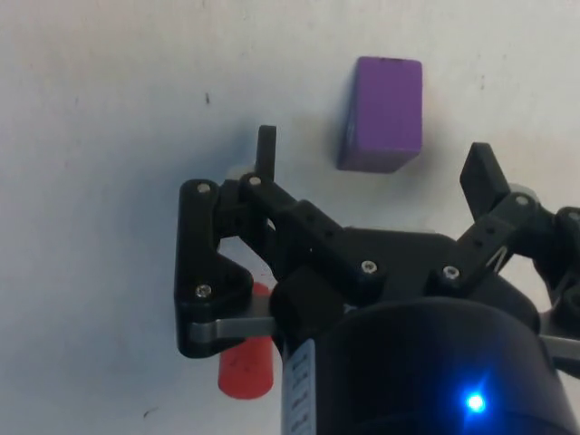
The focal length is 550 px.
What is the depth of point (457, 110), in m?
0.261
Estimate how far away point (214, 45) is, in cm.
23.5
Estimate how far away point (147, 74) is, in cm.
24.1
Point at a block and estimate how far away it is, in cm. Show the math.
Location: (383, 138)
Endpoints: (378, 172), (388, 59)
Size in pixels = √((388 − 378)² + (172 − 59)²) = 113 px
True size ≈ 5.3 cm
Distance from the camera = focal length × true size / size in pixels = 550 × 5.3 / 113 = 25.8 cm
